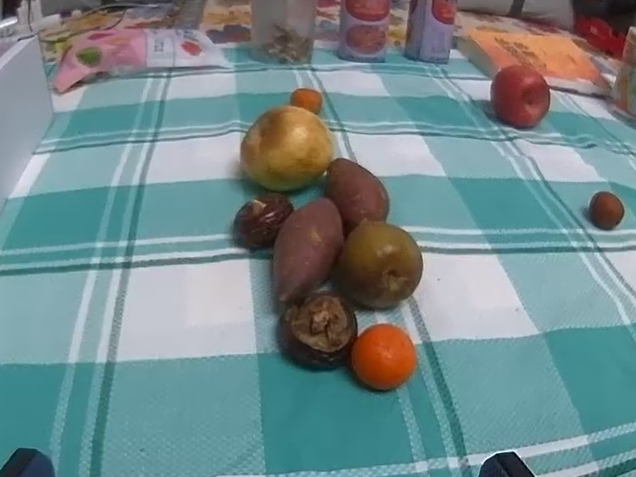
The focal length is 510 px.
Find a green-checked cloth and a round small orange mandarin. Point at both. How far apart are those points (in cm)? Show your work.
Green-checked cloth: at (187, 424), depth ≈ 24.2 cm
Round small orange mandarin: at (382, 357), depth ≈ 24.4 cm
Difference in the image plane ≈ 10.0 cm
Depth difference = 24.4 - 24.2 = 0.2 cm
Total distance = sqrt(difference in the image plane^2 + depth difference^2) = sqrt(10.0^2 + 0.2^2) = 10.0 cm
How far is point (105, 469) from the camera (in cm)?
22.4
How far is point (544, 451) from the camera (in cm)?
22.4
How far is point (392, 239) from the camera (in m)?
0.274
